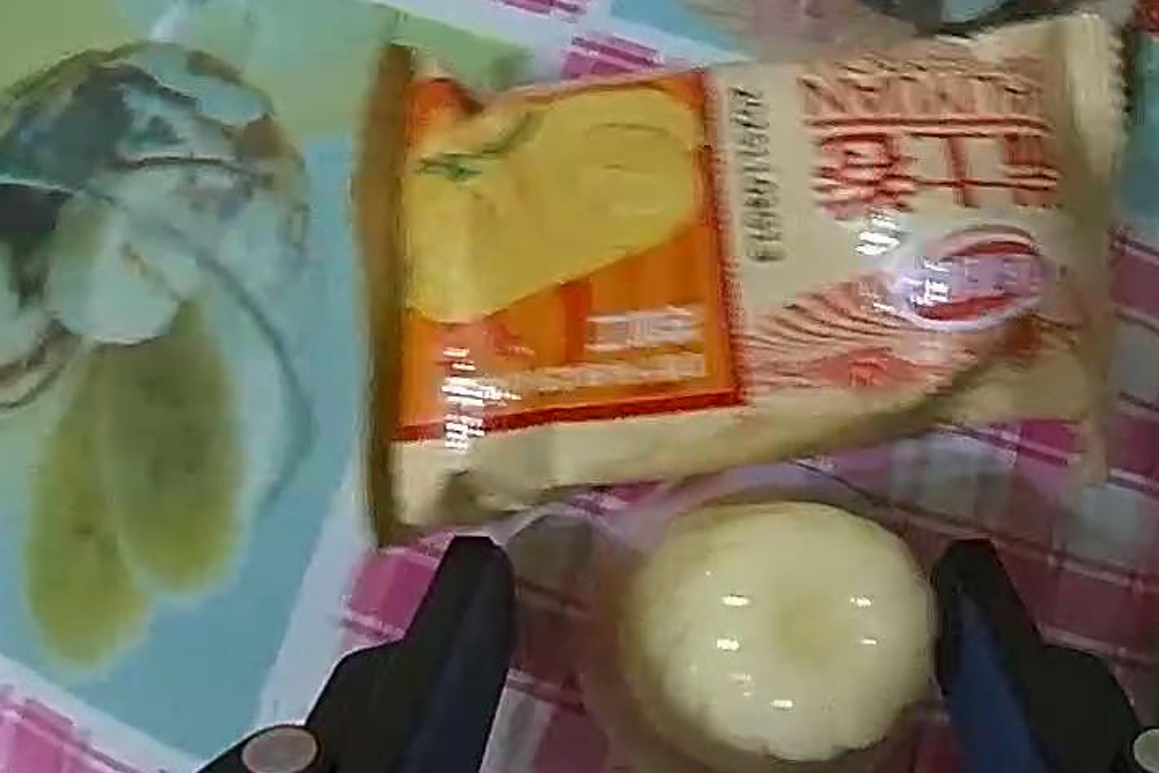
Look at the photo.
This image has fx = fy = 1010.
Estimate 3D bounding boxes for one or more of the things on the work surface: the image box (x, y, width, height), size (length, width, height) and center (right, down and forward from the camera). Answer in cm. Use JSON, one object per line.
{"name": "orange snack packet", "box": [359, 13, 764, 524], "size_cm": [10.4, 5.6, 3.3], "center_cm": [2.5, -1.7, 12.3]}

